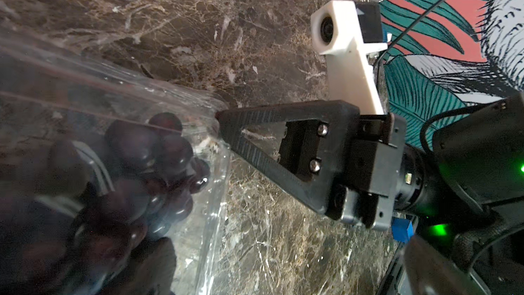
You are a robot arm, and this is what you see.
**What is the lateral distance, with direction, from the gripper tips to the container at 43,99 (inches)? Round it. Answer in a sentence.**
Centering the tool tip on the container at 43,99 calls for a sideways translation of 5 inches to the left.

**How much reach is still needed along the approach axis to get level with the container at 43,99 (inches)? Round it. Answer in a sentence.**
The container at 43,99 lies ahead of the gripper tips, along the gripper axis, by 2 inches.

